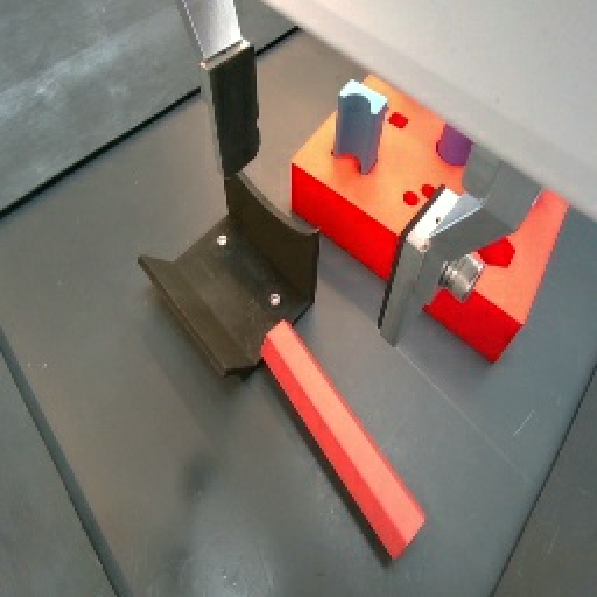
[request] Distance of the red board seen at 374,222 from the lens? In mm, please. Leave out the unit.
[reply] 325
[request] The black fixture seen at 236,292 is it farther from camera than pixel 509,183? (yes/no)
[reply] yes
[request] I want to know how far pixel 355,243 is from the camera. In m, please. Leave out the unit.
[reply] 0.355
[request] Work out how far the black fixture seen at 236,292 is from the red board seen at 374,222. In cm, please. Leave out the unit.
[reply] 13.4
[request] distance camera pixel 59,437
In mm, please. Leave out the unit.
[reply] 285
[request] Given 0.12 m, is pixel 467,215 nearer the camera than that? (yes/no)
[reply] yes
